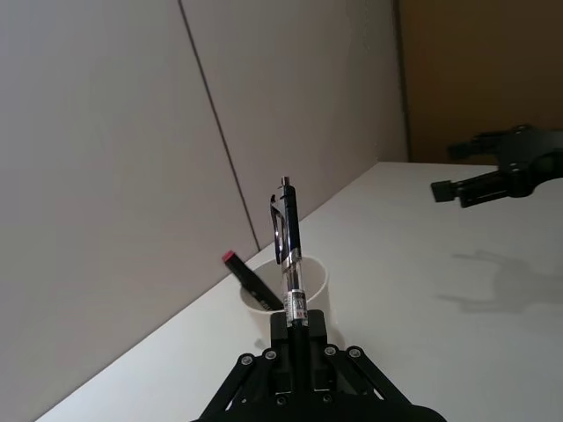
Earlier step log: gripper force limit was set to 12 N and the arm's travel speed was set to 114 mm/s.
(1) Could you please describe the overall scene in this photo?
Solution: A black gripper is holding a pen upright near a white cup that has a dark marker-like item leaning in it. They are on a white surface beside a pale panelled wall. Another dark gripper reaches in from the right, casting a shadow on the surface.
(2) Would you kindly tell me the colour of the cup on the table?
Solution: White
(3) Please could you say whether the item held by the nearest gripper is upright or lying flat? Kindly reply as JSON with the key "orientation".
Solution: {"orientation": "upright"}
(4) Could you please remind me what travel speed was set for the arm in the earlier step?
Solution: 114 mm/s
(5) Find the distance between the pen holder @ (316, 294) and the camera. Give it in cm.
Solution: 30.1 cm
